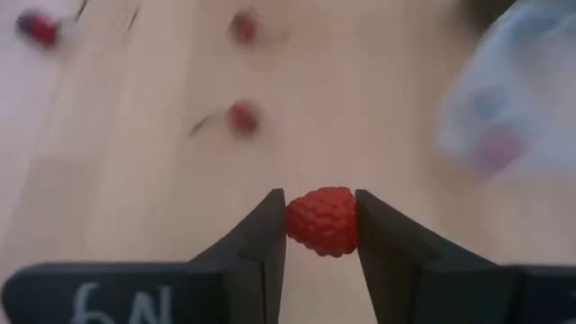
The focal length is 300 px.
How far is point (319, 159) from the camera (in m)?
0.220
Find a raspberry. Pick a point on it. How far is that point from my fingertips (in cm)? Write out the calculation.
Where the fingertips would meet: pixel (315, 213), depth: about 10.9 cm
Raspberry: pixel (320, 215), depth: about 9.5 cm
Ahead = object depth - fingertip depth = 9.5 - 10.9 = -1.4 cm
Right of the fingertips: about 0.0 cm
Down from the fingertips: about -0.2 cm
Distance = sqrt(ahead^2 + right^2 + down^2) = sqrt((-1.4)^2 + 0.0^2 + (-0.2)^2) = 1.4 cm
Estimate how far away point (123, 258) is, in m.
0.182
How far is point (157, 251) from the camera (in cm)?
18.6
